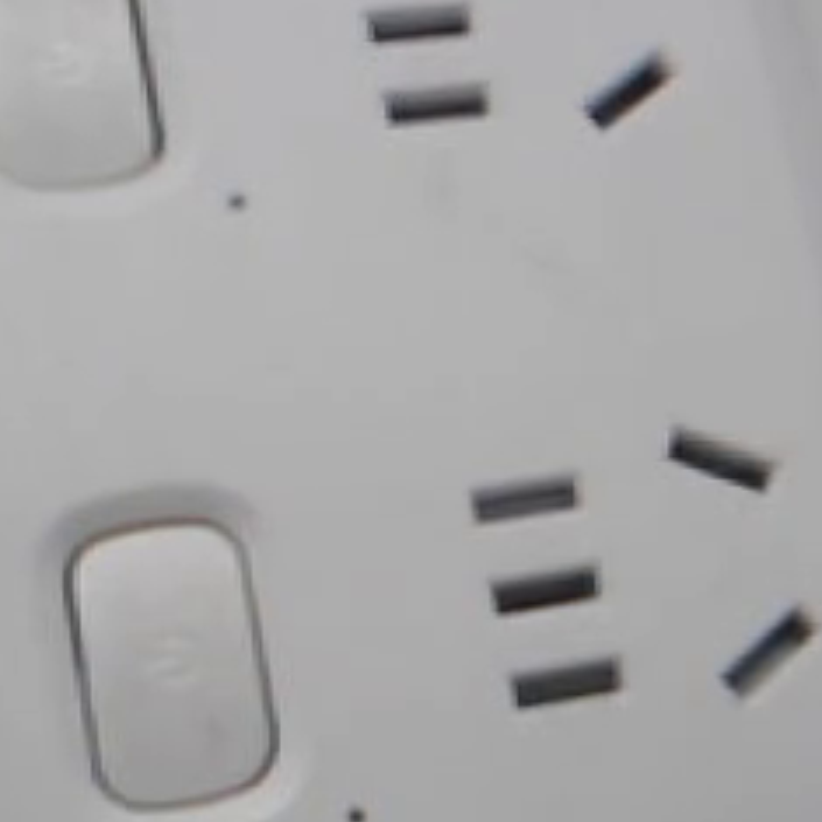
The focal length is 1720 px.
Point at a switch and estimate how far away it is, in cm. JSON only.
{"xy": [162, 596], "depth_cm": 9.7}
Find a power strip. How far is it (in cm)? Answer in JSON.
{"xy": [456, 729], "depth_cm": 9.7}
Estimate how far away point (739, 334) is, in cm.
10.7
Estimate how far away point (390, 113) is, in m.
0.11
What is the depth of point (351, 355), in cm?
10.2
